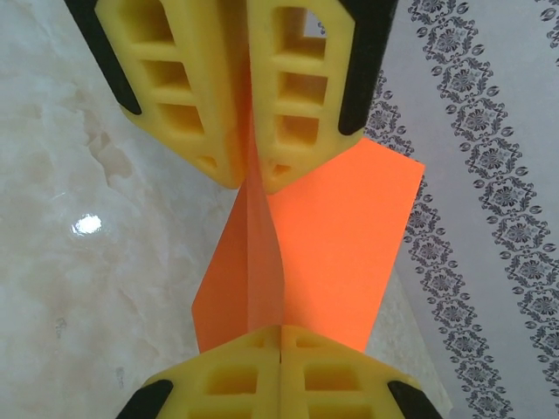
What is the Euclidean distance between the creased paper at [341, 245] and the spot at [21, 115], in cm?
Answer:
Around 23.0 centimetres.
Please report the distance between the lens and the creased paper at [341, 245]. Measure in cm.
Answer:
Around 12.7 centimetres.
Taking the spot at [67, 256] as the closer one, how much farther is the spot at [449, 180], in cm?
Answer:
Around 28.8 centimetres.
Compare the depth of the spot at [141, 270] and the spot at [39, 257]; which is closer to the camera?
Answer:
The spot at [39, 257].
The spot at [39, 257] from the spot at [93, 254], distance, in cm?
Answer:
Around 3.3 centimetres.
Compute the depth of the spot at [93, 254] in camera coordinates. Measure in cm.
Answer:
Around 23.9 centimetres.
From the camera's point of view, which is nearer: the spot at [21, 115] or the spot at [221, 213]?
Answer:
The spot at [21, 115].
